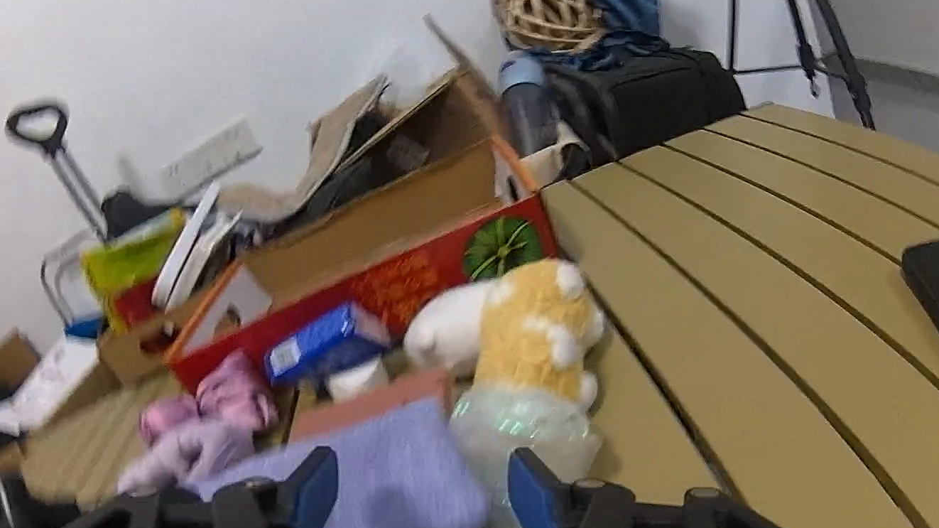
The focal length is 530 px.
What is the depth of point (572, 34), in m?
0.81
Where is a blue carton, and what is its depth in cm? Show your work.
Position in the image: (347, 336)
Edges: (312, 322), (336, 371)
Size in pixels = √((336 - 312)² + (371 - 322)²) = 55 px
Physical size ≈ 3.7 cm
Distance from the camera = focal length · physical size / size in pixels = 530 · 3.7 / 55 = 35.7 cm
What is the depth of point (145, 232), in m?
0.65
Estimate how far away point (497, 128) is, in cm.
69.1
